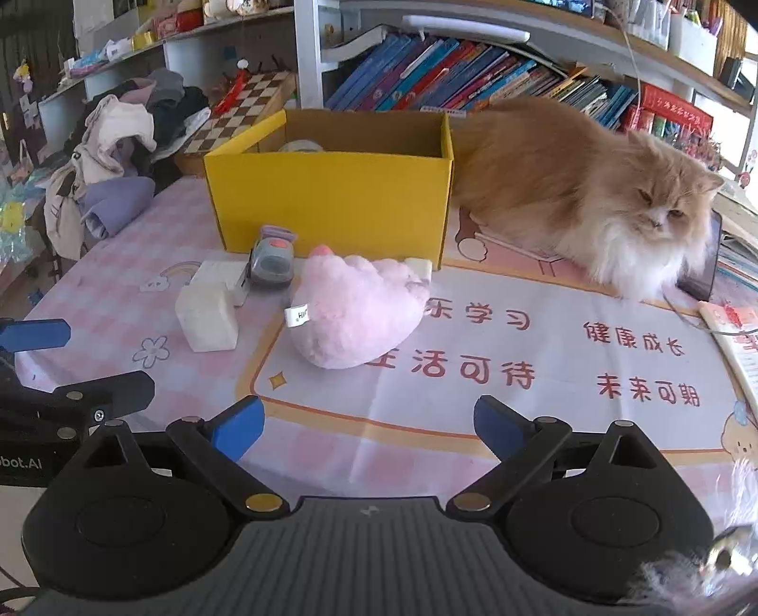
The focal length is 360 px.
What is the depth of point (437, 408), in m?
0.239
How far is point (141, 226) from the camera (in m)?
0.441
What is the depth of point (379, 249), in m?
0.339
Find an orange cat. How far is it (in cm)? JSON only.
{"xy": [583, 194], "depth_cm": 32.5}
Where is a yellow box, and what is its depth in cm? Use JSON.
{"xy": [332, 204], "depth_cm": 31.2}
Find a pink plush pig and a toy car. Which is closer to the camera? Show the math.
Pink plush pig: pixel (356, 313), depth: about 21.7 cm
Toy car: pixel (273, 261), depth: about 30.2 cm
Comparison: 21.7 < 30.2
Closer: pink plush pig
